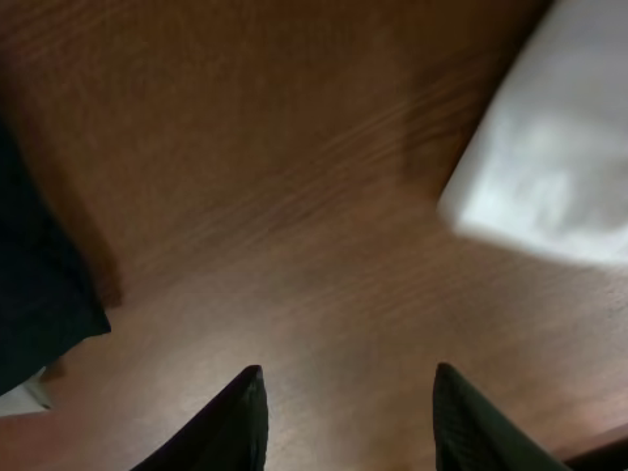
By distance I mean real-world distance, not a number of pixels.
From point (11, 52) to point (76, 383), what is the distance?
0.833 feet

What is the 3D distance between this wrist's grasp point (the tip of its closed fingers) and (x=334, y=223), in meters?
0.21

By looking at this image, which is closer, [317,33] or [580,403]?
[317,33]

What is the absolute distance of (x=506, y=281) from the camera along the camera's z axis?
1.014 ft

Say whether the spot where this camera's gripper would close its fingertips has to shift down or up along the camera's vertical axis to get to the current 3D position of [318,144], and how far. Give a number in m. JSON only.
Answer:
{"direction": "up", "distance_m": 0.095}

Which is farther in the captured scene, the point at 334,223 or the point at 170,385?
the point at 170,385

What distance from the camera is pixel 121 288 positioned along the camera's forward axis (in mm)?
336

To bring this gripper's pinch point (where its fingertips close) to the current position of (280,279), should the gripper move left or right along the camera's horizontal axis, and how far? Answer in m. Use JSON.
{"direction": "left", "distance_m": 0.032}

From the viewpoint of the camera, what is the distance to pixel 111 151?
0.30 meters

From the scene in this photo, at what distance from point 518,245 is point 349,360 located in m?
0.16

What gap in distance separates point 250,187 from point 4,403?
24.9cm

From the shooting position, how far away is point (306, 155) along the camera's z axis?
289 mm

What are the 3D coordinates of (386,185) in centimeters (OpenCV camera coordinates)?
(5.1, -3.5, 29.2)

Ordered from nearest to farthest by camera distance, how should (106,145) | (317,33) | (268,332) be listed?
(317,33)
(106,145)
(268,332)

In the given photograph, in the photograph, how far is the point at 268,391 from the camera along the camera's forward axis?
359 mm

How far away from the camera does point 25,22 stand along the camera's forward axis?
277 mm

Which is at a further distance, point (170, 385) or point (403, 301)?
point (170, 385)

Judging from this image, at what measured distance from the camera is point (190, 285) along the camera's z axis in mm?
330

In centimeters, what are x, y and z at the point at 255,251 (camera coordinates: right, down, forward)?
(-4.2, 1.2, 31.7)

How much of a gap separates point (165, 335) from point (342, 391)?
0.15 meters

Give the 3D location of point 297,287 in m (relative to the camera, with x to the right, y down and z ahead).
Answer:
(-0.012, 0.039, 0.324)

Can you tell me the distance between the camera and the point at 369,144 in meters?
0.28

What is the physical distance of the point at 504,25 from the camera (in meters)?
0.25

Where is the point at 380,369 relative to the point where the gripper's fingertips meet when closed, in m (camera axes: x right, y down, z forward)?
(0.047, 0.076, 0.249)

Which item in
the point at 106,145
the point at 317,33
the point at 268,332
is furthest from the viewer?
the point at 268,332

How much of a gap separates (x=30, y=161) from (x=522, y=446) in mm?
344

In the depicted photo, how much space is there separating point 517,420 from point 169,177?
0.35m
